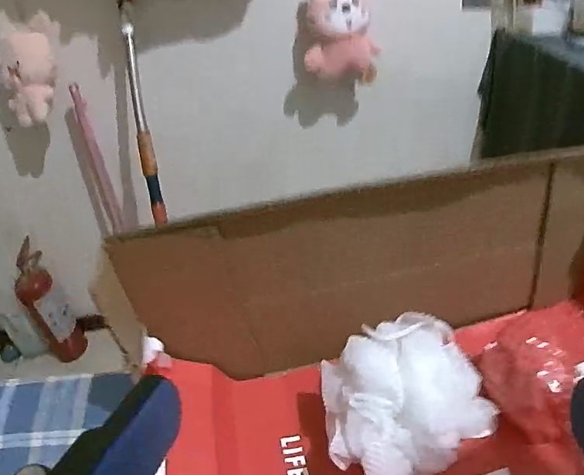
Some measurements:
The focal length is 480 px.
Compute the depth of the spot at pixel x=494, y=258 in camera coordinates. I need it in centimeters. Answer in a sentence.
Judging by eye, the spot at pixel x=494, y=258 is 30 centimeters from the camera.
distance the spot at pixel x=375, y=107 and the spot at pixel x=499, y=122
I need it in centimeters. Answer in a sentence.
The spot at pixel x=375, y=107 and the spot at pixel x=499, y=122 are 33 centimeters apart.
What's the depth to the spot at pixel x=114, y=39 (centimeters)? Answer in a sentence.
The estimated depth of the spot at pixel x=114, y=39 from the camera is 100 centimeters.
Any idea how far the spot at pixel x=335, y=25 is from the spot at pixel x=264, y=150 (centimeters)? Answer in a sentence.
The spot at pixel x=264, y=150 lies at a distance from the spot at pixel x=335, y=25 of about 39 centimeters.
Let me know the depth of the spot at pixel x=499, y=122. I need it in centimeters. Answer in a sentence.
From where the picture was taken, the spot at pixel x=499, y=122 is about 115 centimeters away.
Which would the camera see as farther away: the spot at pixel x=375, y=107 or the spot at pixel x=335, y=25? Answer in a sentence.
Between the spot at pixel x=335, y=25 and the spot at pixel x=375, y=107, the one that lies farther from the camera is the spot at pixel x=375, y=107.
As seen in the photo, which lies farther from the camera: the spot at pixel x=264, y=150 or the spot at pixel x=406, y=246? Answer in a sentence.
Measured from the camera, the farther of the spot at pixel x=264, y=150 and the spot at pixel x=406, y=246 is the spot at pixel x=264, y=150.
